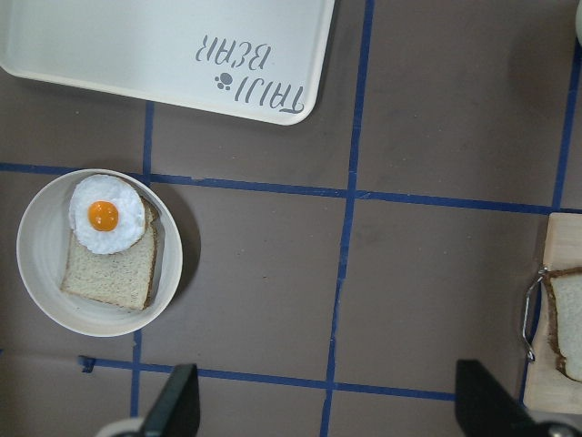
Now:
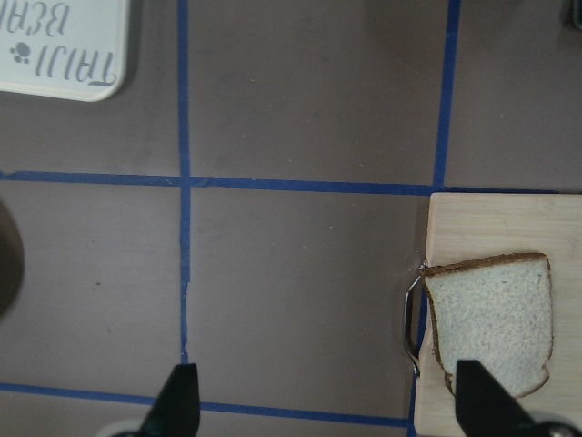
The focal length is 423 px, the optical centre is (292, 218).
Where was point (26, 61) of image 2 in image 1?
[228, 88]
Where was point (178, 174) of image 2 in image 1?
[346, 187]
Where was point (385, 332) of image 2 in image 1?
[505, 325]
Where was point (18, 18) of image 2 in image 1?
[225, 53]
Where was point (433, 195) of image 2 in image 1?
[552, 214]
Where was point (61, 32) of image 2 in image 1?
[261, 67]
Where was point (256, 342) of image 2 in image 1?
[397, 331]
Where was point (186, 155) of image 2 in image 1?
[354, 172]
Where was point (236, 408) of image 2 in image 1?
[374, 389]
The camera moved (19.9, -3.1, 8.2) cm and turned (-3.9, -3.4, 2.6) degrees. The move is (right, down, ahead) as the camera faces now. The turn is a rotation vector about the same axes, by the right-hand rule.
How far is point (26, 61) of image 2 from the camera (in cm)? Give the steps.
Same point in image 1: (228, 88)
Lens distortion: small
Corrected for the turn = (228, 88) rotated by (3.9, 3.4, -2.6) degrees = (246, 59)
Shift in x = 246 - 26 = 220 px
Pixels from centre = 246 - 292 = -46 px
Depth = (focal length * move right - pixels from centre * move ahead) / shift = (423 * 19.9 - (-46) * 8.2) / 220 = (8417.7 - (-377.2)) / 220 = 8794.9 / 220 = 40.0 cm
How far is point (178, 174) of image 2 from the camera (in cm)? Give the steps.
Same point in image 1: (346, 187)
Lens distortion: small
Corrected for the turn = (346, 187) rotated by (3.9, 3.4, -2.6) degrees = (370, 154)
Shift in x = 370 - 178 = 192 px
Pixels from centre = 370 - 292 = 78 px
Depth = (focal length * move right - pixels from centre * move ahead) / shift = (423 * 19.9 - 78 * 8.2) / 192 = (8417.7 - 639.6) / 192 = 7778.1 / 192 = 40.5 cm
